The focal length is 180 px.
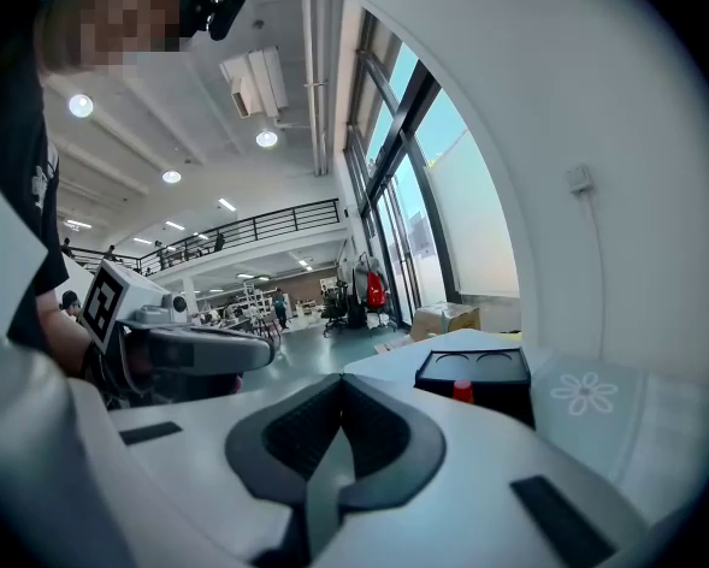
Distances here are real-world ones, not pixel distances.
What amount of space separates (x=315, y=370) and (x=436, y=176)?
108.32 inches

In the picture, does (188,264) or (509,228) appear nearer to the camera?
(509,228)

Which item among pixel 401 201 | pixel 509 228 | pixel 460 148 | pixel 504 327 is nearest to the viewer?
pixel 509 228

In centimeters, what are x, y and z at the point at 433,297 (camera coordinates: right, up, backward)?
(94.4, -16.2, -206.9)

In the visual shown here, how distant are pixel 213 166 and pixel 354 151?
3.911 m

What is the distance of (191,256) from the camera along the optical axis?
13.409ft

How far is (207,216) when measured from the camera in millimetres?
3981

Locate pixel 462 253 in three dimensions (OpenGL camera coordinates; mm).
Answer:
(976, 277, -1501)

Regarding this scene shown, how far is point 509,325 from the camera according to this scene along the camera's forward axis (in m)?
1.265

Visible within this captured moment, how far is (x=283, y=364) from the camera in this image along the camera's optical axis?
2695 mm

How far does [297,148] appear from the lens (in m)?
4.276

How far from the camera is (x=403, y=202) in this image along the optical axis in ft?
7.368

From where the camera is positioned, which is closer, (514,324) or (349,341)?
(514,324)

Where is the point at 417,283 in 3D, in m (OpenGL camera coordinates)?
(0.840, 0.009, -2.378)

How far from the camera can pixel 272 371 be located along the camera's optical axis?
2.494 m

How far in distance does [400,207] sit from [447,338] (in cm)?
207.3

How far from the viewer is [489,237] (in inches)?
45.90

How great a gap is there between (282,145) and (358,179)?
2.497m

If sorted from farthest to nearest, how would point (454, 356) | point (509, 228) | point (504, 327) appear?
point (504, 327) > point (509, 228) > point (454, 356)

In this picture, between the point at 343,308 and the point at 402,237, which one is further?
the point at 343,308

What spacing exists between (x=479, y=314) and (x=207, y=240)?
5997 mm

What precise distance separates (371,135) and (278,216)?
9.580 ft

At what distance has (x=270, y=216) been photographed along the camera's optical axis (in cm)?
433.6
